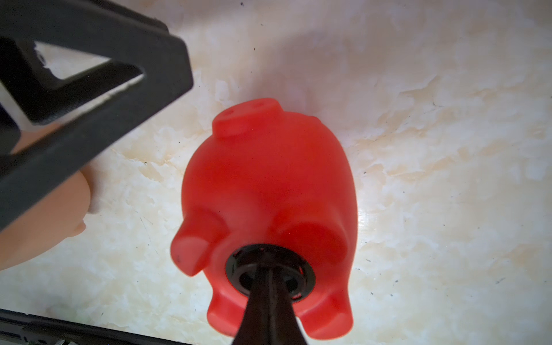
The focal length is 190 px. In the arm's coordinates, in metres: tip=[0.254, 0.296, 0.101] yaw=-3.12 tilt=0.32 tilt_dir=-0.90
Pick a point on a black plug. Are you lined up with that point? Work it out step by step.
Black plug: at (235, 270)
Where the gripper would land: (289, 202)
Error right in the image ≈ -0.015 m
Error up in the image ≈ 0.005 m (as if seen from straight overhead; perspective puts the point's pixel below the landing spot)
Image right, in the arm's axes = (cos(yaw), sin(yaw)) = (cos(-3.12), sin(-3.12)) = (-1.000, -0.022)
Image up, in the arm's axes = (-sin(yaw), cos(yaw)) = (0.022, -1.000)
Move = error right × image right + error up × image up = -0.015 × (-1.000, -0.022) + 0.005 × (0.022, -1.000) = (0.015, -0.005) m
New position = tip + move = (0.254, 0.296) + (0.015, -0.005) = (0.269, 0.291) m
Distance to move = √(0.015² + (-0.005)²) = 0.016 m
Lined up (within 0.02 m)? 0.016 < 0.02, so yes
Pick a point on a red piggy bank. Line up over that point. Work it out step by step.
Red piggy bank: at (268, 179)
Where the gripper would land: (289, 202)
Error right in the image ≈ 0.000 m
Error up in the image ≈ 0.046 m
Image right, in the arm's axes = (cos(yaw), sin(yaw)) = (cos(-3.12), sin(-3.12)) = (-1.000, -0.022)
Image up, in the arm's axes = (-sin(yaw), cos(yaw)) = (0.022, -1.000)
Move = error right × image right + error up × image up = 0.000 × (-1.000, -0.022) + 0.046 × (0.022, -1.000) = (0.001, -0.046) m
New position = tip + move = (0.254, 0.296) + (0.001, -0.046) = (0.255, 0.250) m
Distance to move = √(0.001² + (-0.046)²) = 0.046 m
Already lined up (within 0.02 m)? 0.046 ≥ 0.02, so no
